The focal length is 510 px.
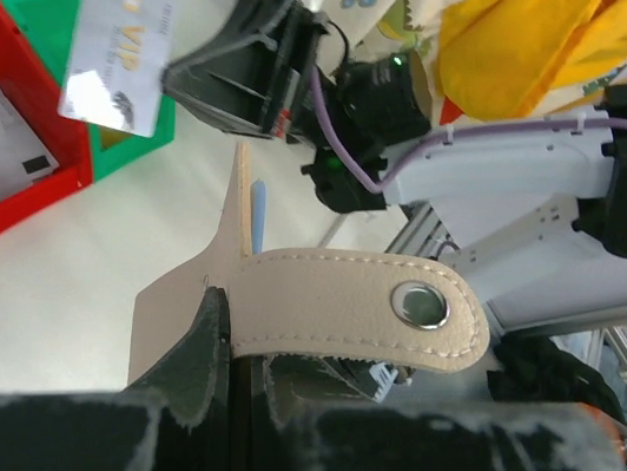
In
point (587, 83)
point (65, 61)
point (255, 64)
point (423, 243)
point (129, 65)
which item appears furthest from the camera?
point (423, 243)

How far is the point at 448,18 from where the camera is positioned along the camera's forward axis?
54.2cm

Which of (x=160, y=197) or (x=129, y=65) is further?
(x=160, y=197)

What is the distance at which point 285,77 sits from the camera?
1.159 ft

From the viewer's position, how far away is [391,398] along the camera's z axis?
73.9 centimetres

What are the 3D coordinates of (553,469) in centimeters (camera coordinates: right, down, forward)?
(1.4, 1.4, 3.3)

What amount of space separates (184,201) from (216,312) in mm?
497

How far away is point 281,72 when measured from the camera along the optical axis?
0.354 metres

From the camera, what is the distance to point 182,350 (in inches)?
3.68

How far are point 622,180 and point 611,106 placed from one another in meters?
0.063

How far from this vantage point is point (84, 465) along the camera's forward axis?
3.0 cm

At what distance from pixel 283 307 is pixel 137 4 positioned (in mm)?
260

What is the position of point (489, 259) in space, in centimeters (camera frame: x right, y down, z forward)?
(18.1, 2.4, 55.8)

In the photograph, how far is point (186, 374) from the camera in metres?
0.082

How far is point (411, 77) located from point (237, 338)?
0.337 m

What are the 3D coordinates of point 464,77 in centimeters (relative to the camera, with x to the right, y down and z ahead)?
(16.7, -17.7, 59.2)

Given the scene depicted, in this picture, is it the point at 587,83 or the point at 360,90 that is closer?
the point at 360,90

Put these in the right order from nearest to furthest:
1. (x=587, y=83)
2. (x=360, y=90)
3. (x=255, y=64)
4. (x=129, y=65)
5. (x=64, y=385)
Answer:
(x=129, y=65)
(x=255, y=64)
(x=360, y=90)
(x=64, y=385)
(x=587, y=83)

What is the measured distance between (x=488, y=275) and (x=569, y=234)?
0.312 feet

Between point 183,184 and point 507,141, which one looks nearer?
point 507,141

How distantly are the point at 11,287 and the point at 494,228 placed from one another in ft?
2.589

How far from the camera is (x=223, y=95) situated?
331 millimetres

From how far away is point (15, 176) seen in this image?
44.2 centimetres
